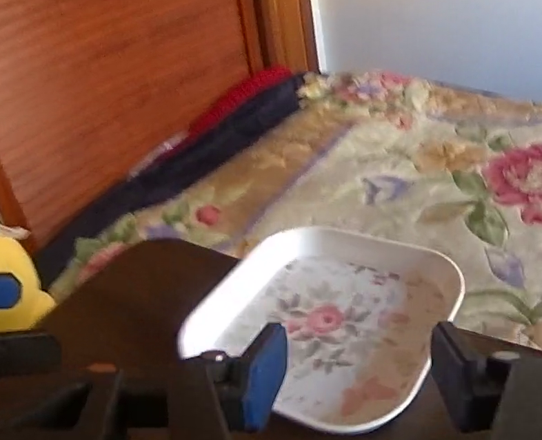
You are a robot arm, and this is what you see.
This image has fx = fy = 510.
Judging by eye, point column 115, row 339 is 34 cm from the camera.
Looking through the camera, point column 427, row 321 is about 29 cm away.
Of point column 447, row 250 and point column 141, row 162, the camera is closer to point column 447, row 250.
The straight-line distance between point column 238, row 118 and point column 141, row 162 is 23 cm.
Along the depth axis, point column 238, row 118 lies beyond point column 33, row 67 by 31 cm.
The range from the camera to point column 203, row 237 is 81 cm.
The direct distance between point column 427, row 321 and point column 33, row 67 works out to 75 cm.
